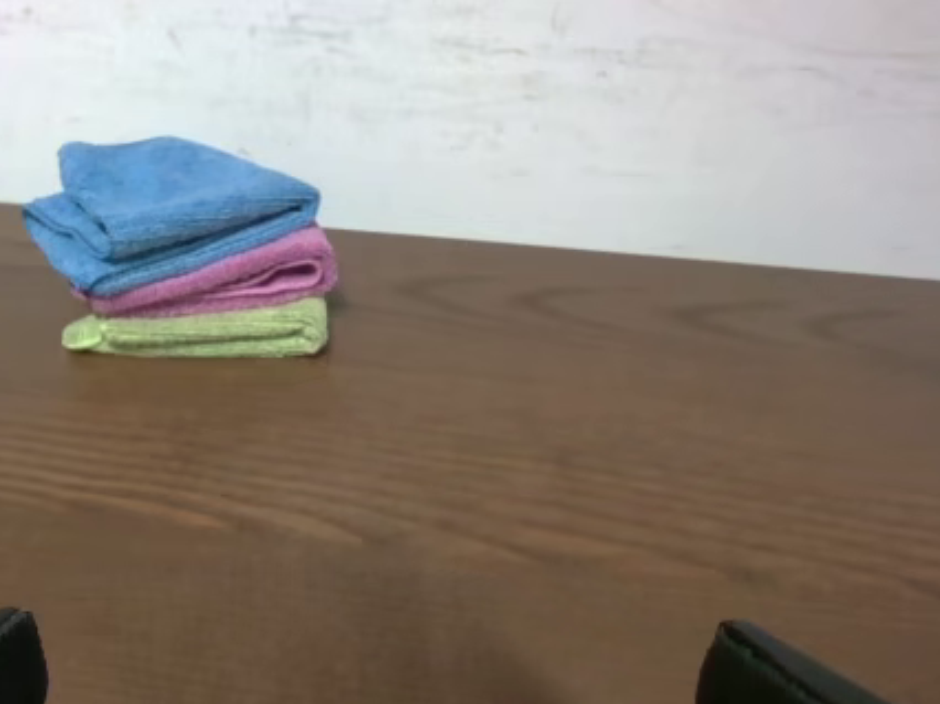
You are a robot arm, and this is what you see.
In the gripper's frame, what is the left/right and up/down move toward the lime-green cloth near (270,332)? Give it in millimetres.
58 mm to the left, then 82 mm down.

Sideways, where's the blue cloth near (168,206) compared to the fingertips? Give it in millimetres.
114 mm to the left.

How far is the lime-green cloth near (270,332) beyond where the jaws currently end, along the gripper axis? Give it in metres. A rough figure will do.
0.33 m.

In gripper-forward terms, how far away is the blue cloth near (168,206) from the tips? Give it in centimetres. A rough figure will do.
35 cm.

